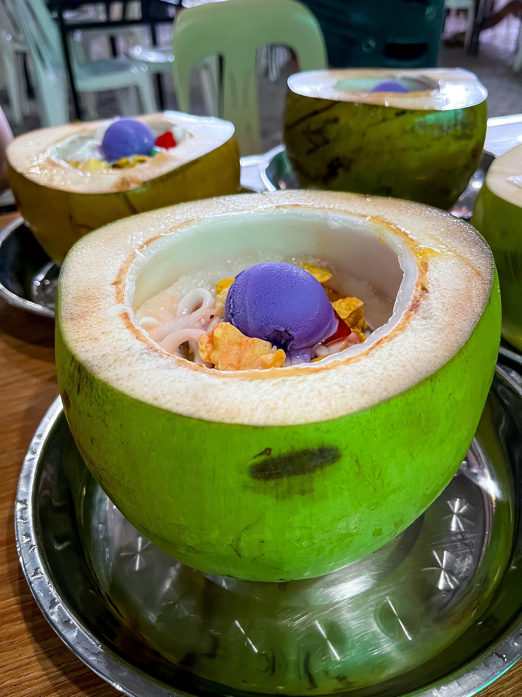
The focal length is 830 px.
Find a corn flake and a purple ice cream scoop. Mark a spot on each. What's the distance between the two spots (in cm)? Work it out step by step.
Corn flake: at (238, 350), depth ~ 34.8 cm
Purple ice cream scoop: at (280, 307), depth ~ 35.6 cm
Offset across the image ~ 2.6 cm
Depth offset = 35.6 - 34.8 = 0.8 cm
Total distance = sqrt(offset across the image**2 + depth offset**2) = sqrt(2.6**2 + 0.8**2) = 2.7 cm
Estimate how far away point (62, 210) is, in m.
0.479
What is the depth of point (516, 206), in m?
0.414
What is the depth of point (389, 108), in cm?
50.6
